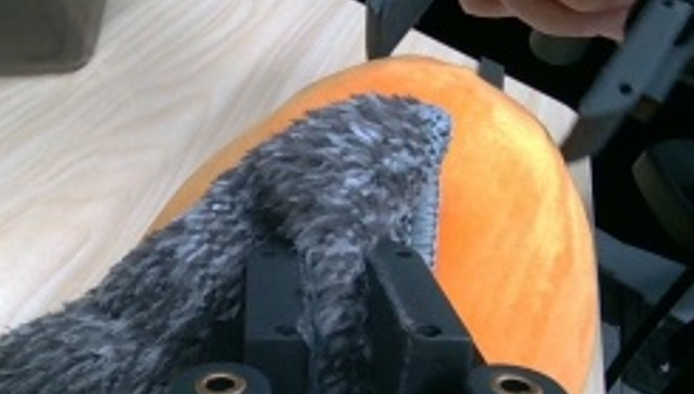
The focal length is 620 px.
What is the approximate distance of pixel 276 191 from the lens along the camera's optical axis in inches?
4.29

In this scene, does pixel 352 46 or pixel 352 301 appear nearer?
pixel 352 301

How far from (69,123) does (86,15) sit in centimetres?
5.3

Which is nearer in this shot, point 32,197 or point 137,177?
point 32,197

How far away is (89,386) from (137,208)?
6.90 inches

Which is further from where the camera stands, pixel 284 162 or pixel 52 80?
pixel 52 80

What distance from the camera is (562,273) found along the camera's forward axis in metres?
0.13

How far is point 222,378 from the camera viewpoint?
69mm

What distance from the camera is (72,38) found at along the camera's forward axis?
288 millimetres

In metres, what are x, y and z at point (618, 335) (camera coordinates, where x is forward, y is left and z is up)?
(1.464, -0.617, -0.321)

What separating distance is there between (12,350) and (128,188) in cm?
17.5

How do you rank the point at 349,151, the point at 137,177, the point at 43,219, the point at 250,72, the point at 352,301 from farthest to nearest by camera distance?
the point at 250,72 → the point at 137,177 → the point at 43,219 → the point at 349,151 → the point at 352,301

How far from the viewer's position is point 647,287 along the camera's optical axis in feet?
5.16

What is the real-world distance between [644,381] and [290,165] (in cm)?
140.7

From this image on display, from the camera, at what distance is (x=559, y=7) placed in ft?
0.78

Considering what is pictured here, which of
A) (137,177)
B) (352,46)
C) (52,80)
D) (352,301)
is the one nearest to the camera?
(352,301)

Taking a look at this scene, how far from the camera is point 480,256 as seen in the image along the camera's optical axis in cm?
12.7

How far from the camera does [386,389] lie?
8.1 centimetres

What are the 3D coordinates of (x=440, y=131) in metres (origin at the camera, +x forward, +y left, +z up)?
(0.135, -0.019, 0.013)

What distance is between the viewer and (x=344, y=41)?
0.44 m

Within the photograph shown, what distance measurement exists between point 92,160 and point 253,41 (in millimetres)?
162

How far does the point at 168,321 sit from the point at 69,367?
0.02 meters

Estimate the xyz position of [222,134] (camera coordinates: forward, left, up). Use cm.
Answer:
(31.3, 6.4, 3.2)
